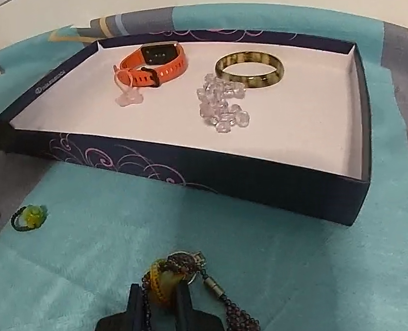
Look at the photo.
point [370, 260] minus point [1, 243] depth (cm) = -3.6
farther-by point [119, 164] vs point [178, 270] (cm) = 5.9
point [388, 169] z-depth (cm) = 16.3
